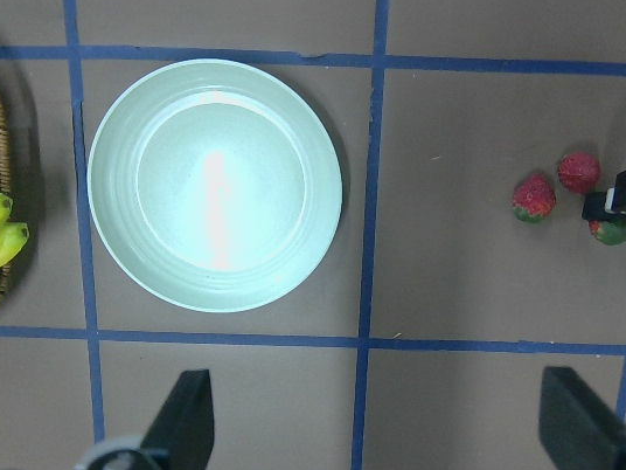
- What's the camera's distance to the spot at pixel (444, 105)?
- Close to 0.432 meters.
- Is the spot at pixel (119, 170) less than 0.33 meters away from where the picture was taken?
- no
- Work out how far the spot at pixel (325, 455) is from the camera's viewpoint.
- The depth is 0.502 meters.
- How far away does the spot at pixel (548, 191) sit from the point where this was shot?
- Maybe 0.421 meters.
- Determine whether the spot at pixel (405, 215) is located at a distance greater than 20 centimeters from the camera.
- yes
